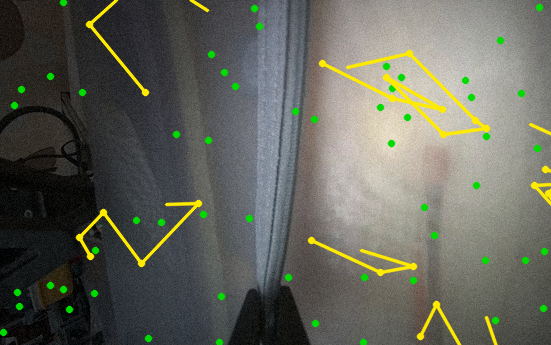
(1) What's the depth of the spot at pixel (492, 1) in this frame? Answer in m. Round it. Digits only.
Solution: 0.07
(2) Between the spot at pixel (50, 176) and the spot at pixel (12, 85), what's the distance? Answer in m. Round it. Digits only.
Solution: 0.58
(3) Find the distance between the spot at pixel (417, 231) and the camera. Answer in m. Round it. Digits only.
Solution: 0.09
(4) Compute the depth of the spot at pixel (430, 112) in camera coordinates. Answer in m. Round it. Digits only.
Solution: 0.08
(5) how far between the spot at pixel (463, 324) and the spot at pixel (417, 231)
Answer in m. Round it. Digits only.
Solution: 0.03
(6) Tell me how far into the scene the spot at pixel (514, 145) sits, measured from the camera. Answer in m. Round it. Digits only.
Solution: 0.07
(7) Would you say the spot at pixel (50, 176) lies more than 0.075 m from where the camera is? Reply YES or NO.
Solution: YES.
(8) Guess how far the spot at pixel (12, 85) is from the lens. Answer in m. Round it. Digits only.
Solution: 0.49
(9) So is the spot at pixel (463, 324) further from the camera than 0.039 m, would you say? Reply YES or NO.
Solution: YES.
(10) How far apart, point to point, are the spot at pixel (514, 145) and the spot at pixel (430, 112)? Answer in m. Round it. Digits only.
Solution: 0.02
